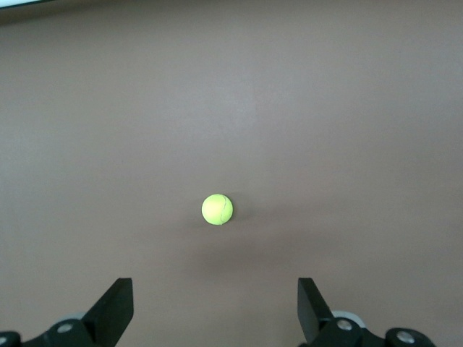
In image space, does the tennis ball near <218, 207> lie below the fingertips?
no
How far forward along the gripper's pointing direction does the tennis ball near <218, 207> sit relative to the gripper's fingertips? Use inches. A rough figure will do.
about 16 in
